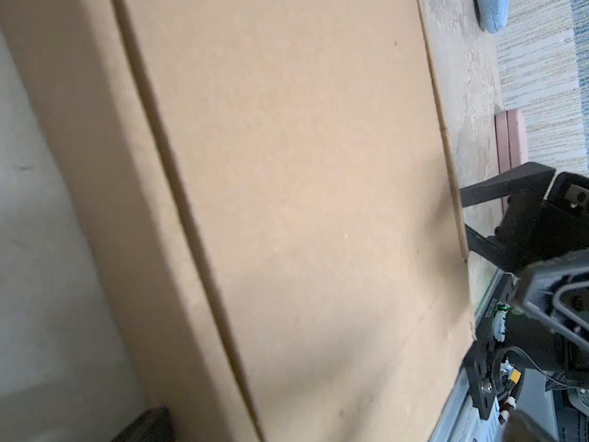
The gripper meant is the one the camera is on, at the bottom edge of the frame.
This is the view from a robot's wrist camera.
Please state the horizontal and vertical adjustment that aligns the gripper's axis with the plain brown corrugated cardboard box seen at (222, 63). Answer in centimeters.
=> left: 2.4, up: 8.4
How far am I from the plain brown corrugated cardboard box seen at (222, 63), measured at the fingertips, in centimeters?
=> 9.1
